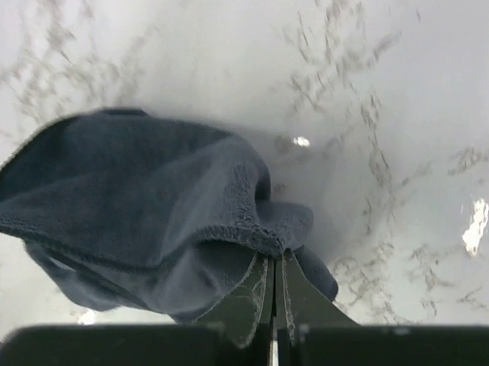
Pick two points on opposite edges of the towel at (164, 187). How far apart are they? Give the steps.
Actual span ≈ 13.5 cm
Edge pixels: (146, 309), (174, 120)
Span in pixels = √((174 - 146)² + (309 - 120)²) = 191 px
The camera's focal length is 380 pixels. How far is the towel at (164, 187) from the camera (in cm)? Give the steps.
Depth = focal length × actual span / span in pixels = 380 × 13.5 / 191 = 26.9 cm
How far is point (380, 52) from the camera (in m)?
0.23
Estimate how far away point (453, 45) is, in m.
0.21
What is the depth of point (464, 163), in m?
0.22
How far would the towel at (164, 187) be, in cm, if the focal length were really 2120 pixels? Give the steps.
Depth = focal length × actual span / span in pixels = 2120 × 13.5 / 191 = 149.8 cm
